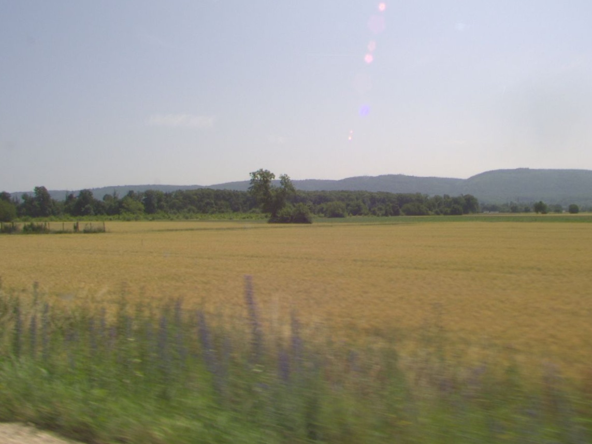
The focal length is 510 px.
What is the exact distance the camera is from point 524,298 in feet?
38.6

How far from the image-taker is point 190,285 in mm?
15523

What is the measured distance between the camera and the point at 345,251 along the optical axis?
94.3 feet

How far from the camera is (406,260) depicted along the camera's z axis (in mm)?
22477

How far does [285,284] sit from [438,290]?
4492 mm

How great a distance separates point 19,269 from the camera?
21.1 meters

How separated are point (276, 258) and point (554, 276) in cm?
1238

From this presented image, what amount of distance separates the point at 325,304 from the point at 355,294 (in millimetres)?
1512

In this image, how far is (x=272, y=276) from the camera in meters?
17.5

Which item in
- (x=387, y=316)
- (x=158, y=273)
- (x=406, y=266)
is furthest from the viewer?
(x=406, y=266)

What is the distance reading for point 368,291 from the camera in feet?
44.2

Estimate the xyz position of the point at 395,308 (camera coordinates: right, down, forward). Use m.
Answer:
(2.22, 1.86, 11.24)

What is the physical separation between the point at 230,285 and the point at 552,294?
904 centimetres

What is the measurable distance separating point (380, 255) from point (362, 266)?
4674 millimetres

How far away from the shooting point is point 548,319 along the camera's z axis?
9.65m

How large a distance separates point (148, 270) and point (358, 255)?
1020 centimetres

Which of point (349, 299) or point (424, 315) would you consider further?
point (349, 299)

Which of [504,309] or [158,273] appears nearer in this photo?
[504,309]

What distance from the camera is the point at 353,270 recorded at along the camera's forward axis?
1918 cm

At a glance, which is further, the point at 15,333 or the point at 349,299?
the point at 349,299

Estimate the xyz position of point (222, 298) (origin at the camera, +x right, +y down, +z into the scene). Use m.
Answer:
(-1.84, 1.84, 12.93)

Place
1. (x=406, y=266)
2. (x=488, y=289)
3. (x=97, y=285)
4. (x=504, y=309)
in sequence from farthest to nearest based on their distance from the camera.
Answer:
(x=406, y=266)
(x=97, y=285)
(x=488, y=289)
(x=504, y=309)

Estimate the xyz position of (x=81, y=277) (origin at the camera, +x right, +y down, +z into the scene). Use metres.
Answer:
(-7.13, 1.80, 17.43)
